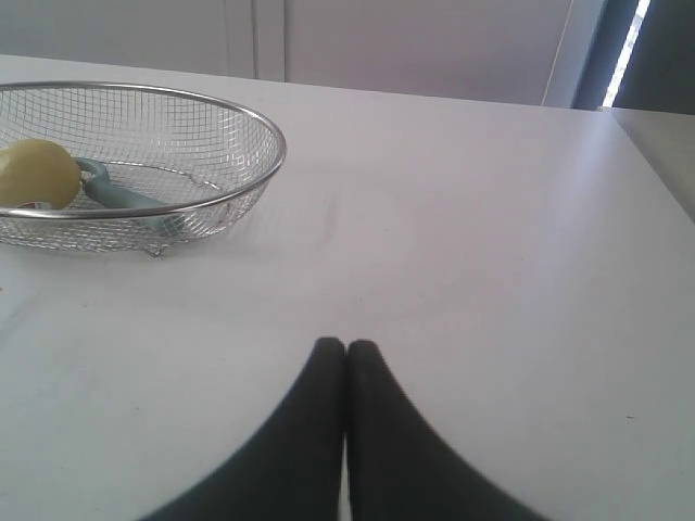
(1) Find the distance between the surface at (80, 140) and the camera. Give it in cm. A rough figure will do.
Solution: 50 cm from the camera.
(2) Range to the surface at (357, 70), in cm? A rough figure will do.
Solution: Close to 90 cm.
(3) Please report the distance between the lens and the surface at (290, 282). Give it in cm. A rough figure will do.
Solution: About 39 cm.
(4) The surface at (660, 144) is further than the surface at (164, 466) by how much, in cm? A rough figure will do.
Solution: Just about 35 cm.
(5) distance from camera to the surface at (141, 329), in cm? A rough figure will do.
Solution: The depth is 34 cm.
